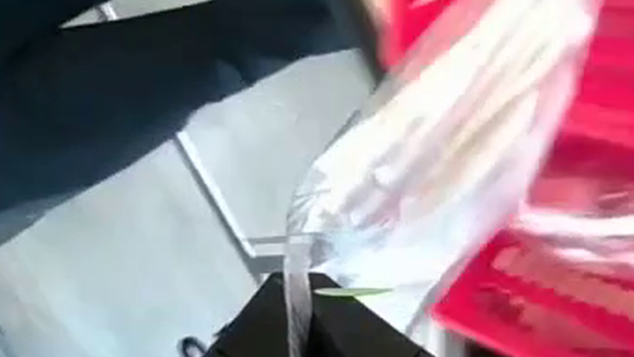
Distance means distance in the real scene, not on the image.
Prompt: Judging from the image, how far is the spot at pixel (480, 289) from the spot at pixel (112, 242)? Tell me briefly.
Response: Around 233.5 cm.

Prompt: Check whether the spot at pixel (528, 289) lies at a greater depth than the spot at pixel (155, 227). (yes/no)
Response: no

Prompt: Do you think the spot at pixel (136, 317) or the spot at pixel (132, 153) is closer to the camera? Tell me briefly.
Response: The spot at pixel (132, 153) is the nearer one.

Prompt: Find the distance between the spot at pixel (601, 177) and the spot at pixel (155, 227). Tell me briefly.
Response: Roughly 204.8 cm in a straight line.

